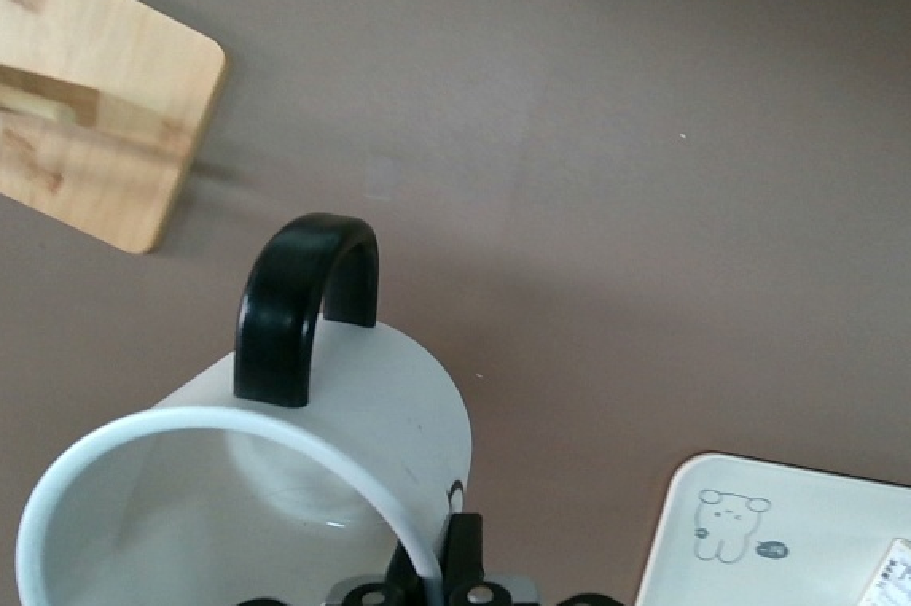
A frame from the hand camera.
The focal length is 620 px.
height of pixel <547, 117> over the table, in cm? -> 0.0
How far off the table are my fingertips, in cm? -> 30.3
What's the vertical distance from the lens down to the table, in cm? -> 45.1
